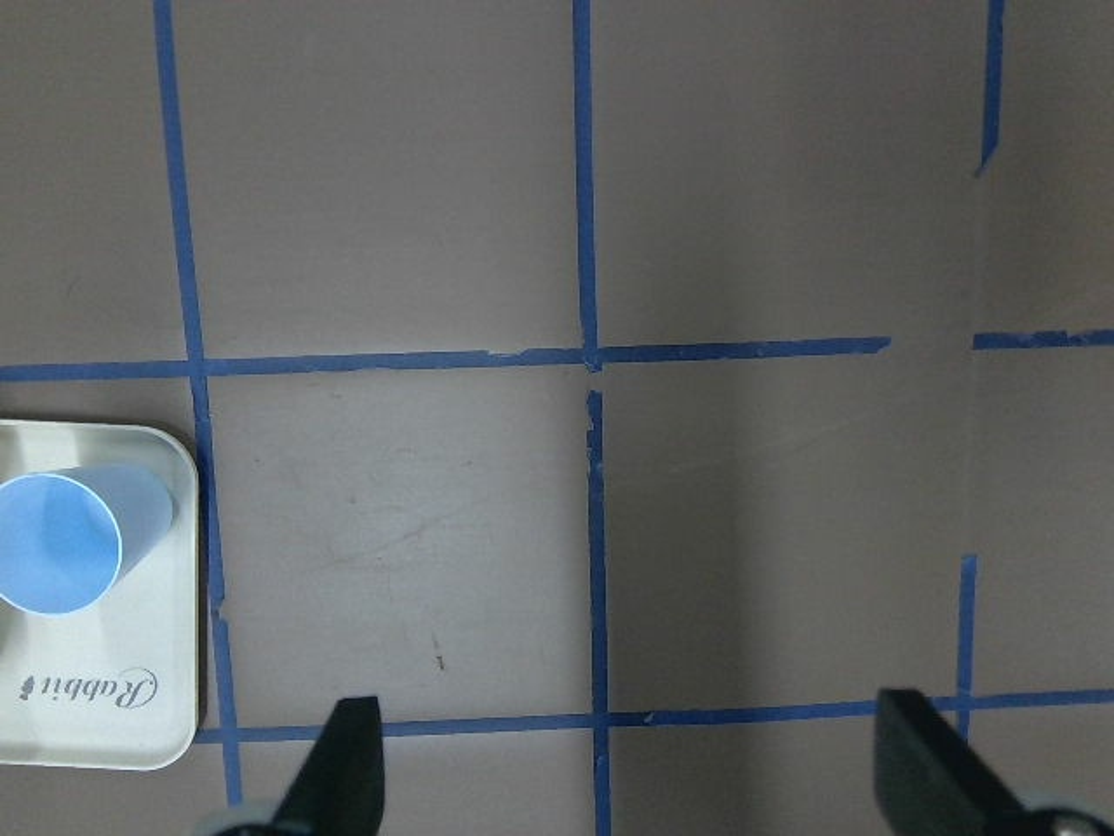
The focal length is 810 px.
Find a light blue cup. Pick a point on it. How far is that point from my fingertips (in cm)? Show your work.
Where the fingertips would meet: at (624, 710), depth ≈ 16.0 cm
Light blue cup: at (79, 526), depth ≈ 48.8 cm
Forward = object depth - fingertip depth = 48.8 - 16.0 = 32.8 cm
Right of the fingertips ≈ -30.5 cm
Down from the fingertips ≈ 0.6 cm
Distance = √(forward² + right² + down²) = √(32.8² + (-30.5)² + 0.6²) = 44.8 cm
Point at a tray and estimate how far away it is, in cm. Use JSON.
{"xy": [98, 680], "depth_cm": 51.7}
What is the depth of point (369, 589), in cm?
51.6
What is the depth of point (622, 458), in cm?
50.8
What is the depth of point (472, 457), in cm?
50.5
